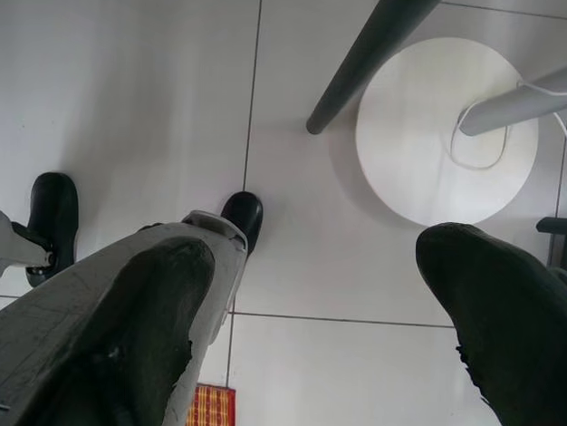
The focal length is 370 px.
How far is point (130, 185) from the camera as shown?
619 millimetres

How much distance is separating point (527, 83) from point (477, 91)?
0.161 meters

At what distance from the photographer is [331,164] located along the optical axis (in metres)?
0.641

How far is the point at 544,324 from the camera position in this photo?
62 millimetres

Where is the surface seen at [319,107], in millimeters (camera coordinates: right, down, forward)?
(47, -138, 478)

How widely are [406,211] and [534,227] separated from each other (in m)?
0.261

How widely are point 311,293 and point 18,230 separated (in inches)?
17.58

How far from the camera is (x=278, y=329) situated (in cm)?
65.1

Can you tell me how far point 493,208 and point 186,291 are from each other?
63.8 cm

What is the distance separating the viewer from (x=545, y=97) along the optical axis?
42.1 cm

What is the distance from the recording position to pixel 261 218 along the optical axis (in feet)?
2.036

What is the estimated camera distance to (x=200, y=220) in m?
0.296

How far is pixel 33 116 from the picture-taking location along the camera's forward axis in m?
0.610

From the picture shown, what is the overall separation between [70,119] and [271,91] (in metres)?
0.339

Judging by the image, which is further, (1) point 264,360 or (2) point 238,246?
(1) point 264,360

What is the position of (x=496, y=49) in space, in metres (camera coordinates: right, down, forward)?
(0.351, -0.269, 0.599)

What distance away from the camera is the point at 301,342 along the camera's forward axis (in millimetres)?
654

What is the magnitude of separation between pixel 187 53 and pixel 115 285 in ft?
2.072

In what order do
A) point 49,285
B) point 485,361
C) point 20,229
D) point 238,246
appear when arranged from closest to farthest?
point 485,361, point 49,285, point 238,246, point 20,229

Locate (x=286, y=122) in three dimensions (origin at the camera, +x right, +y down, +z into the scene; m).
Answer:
(0.006, -0.156, 0.633)

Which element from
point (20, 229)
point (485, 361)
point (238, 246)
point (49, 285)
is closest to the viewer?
point (485, 361)

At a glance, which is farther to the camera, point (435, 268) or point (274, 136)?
point (274, 136)

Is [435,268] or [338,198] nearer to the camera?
[435,268]
